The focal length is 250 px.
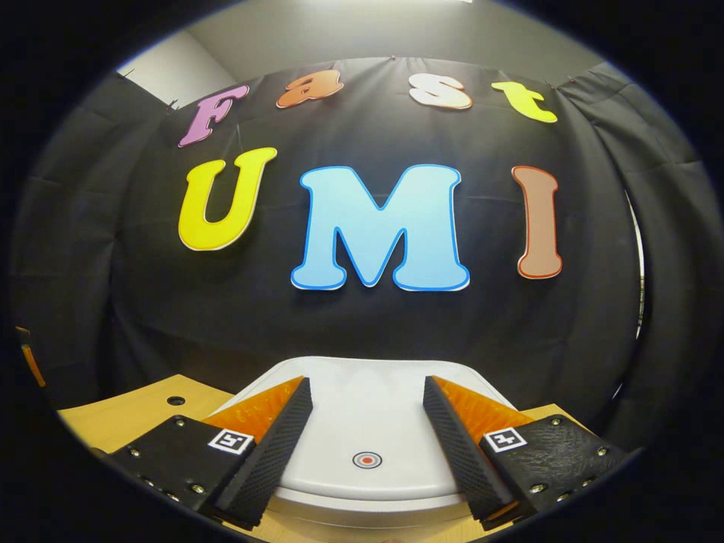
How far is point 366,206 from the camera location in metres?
0.452

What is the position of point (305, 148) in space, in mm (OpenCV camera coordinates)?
(-138, -334, 498)

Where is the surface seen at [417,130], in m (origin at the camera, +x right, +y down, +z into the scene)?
(0.127, -0.381, 0.468)

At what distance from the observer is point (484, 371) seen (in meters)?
0.445

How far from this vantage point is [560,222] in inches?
16.56

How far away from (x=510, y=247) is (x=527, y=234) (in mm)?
58

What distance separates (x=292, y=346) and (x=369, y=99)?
730 millimetres

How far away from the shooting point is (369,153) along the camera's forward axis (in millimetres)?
474

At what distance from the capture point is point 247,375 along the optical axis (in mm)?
491

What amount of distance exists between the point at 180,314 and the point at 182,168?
1.700 ft

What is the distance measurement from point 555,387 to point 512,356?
0.222 metres

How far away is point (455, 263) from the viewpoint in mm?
427

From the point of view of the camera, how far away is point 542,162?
1.377 feet

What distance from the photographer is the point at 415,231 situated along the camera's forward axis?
43.8 centimetres

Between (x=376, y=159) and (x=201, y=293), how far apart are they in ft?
1.805

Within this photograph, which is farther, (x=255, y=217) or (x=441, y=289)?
(x=255, y=217)

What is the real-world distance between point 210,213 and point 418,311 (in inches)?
22.01

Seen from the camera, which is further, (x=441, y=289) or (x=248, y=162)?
(x=248, y=162)

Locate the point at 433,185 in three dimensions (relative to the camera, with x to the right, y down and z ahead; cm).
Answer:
(14.2, -19.8, 44.1)

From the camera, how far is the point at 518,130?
17.07 inches
